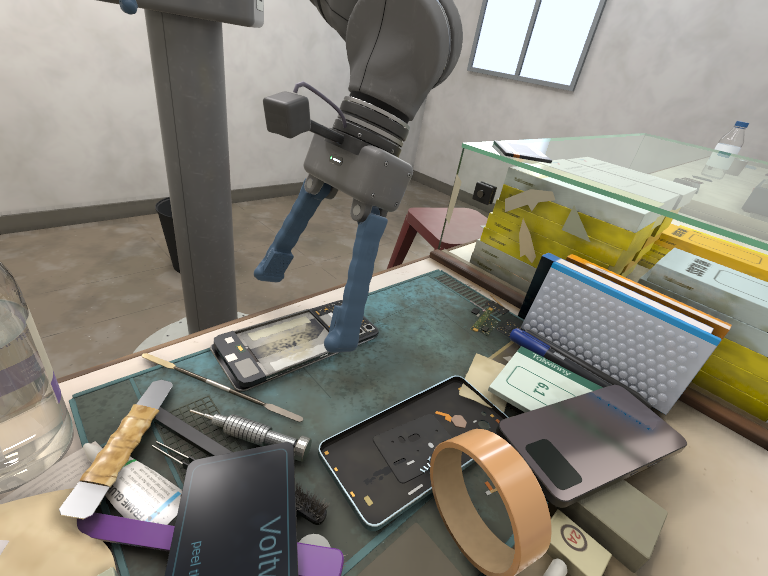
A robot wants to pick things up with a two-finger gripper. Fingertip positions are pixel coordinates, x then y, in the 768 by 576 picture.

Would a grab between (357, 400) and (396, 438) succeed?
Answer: Yes

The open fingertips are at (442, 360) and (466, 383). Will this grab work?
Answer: No

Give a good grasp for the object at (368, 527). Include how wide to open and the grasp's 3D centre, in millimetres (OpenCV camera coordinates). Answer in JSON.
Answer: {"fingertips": [[387, 400], [403, 419]], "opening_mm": 24, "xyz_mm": [10, 110, 356]}

